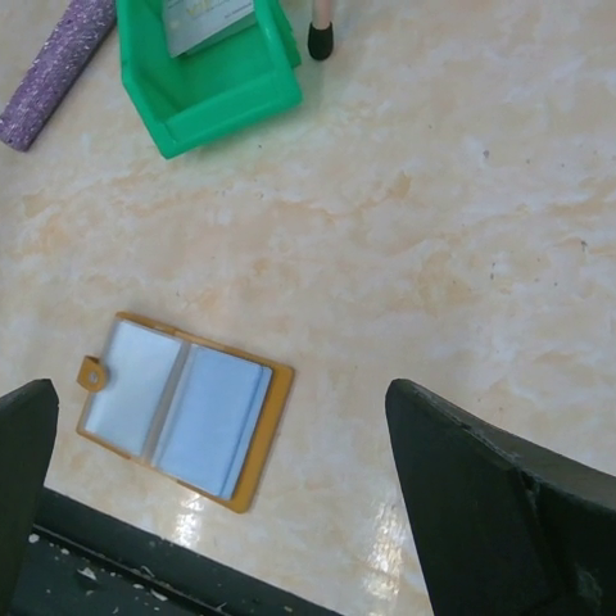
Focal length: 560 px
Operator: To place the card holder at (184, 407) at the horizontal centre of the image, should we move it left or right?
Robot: Right.
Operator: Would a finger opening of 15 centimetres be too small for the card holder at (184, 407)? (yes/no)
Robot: No.
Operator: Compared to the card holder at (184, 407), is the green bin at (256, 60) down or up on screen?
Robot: Up.
